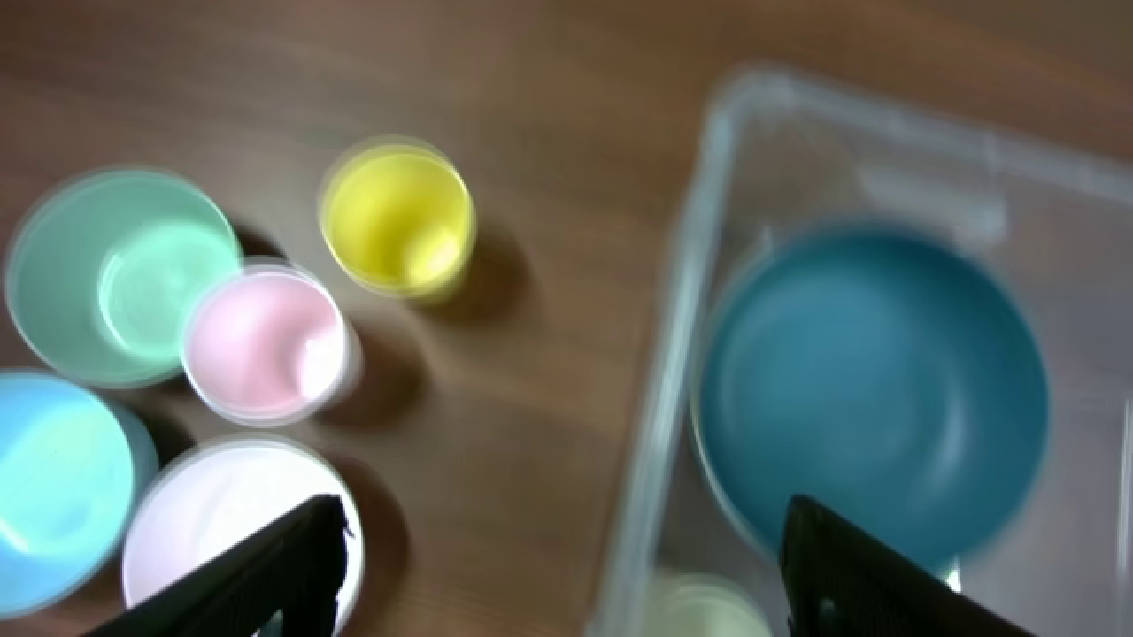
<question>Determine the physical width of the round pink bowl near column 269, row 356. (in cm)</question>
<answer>9 centimetres</answer>
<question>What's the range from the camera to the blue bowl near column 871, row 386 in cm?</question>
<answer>37 centimetres</answer>
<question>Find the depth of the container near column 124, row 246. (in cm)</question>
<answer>36 centimetres</answer>
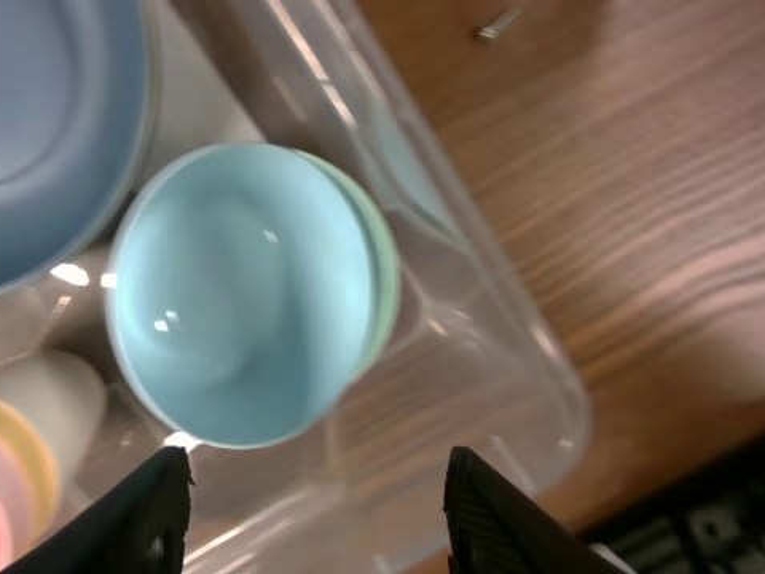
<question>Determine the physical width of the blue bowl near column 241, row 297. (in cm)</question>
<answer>11 centimetres</answer>
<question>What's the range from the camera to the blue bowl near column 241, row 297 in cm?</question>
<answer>23 centimetres</answer>
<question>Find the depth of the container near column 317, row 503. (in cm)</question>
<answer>32 centimetres</answer>
